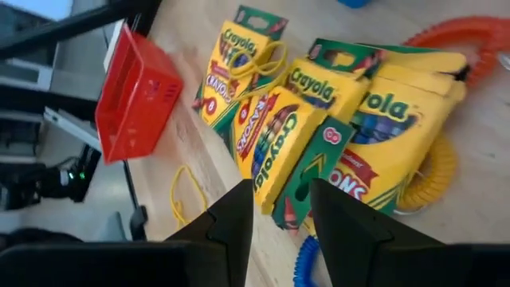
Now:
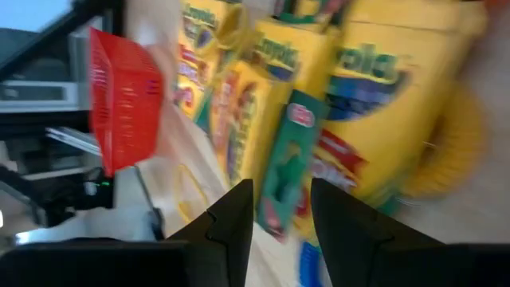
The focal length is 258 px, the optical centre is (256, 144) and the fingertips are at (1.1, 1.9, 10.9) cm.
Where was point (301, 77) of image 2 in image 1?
[334, 108]
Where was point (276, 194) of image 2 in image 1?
[296, 193]
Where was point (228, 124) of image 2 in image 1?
[258, 133]
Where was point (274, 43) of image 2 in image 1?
[310, 78]
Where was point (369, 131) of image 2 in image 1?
[381, 154]
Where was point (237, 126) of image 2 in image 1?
[270, 136]
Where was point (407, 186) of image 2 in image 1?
[400, 197]
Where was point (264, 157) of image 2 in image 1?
[292, 162]
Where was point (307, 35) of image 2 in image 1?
[343, 79]
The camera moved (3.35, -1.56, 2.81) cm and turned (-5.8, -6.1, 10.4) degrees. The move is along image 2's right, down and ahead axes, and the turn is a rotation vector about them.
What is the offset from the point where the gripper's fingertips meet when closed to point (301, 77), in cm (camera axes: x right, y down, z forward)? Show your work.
Same point in image 1: (334, 108)
Lens distortion: small
With the camera's turn undone = (334, 108) rotated by (5.8, 6.1, -10.4) degrees = (356, 62)
Shift in x = 356 - 301 = 55 px
Pixels from centre = 356 - 256 = 100 px
Depth = (focal length · move right - pixels from centre · move ahead) / shift = (258 · 3.35 - 100 · 2.81) / 55 = (864.3 - 281) / 55 = 583.3 / 55 = 10.6 cm
Right of the camera = (x - centre x) · depth / focal length = (301 - 256) · 10.6 / 258 = 1.8 cm
Down from the camera = (y - centre y) · depth / focal length = (77 - 144) · 10.6 / 258 = -2.8 cm
From the fingertips = (right, down, depth) - fingertips = (1.8, -2.8, 10.6) - (1.1, 1.9, 10.9) = (0.7, -4.7, -0.3) cm
Would closing now pinch that exact spot? no
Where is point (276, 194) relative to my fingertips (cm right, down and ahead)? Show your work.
Same point in image 1: (296, 193)
Lens distortion: small
With the camera's turn undone = (296, 193) rotated by (5.8, 6.1, -10.4) degrees = (330, 157)
Shift in x = 330 - 276 = 54 px
Pixels from centre = 330 - 256 = 74 px
Depth = (focal length · move right - pixels from centre · move ahead) / shift = (258 · 3.35 - 74 · 2.81) / 54 = (864.3 - 207.94) / 54 = 656.36 / 54 = 12.2 cm
Right of the camera = (x - centre x) · depth / focal length = (276 - 256) · 12.2 / 258 = 0.9 cm
Down from the camera = (y - centre y) · depth / focal length = (194 - 144) · 12.2 / 258 = 2.4 cm
From the fingertips = (right, down, depth) - fingertips = (0.9, 2.4, 12.2) - (1.1, 1.9, 10.9) = (-0.2, 0.5, 1.3) cm
Would closing now pinch that exact spot? maybe
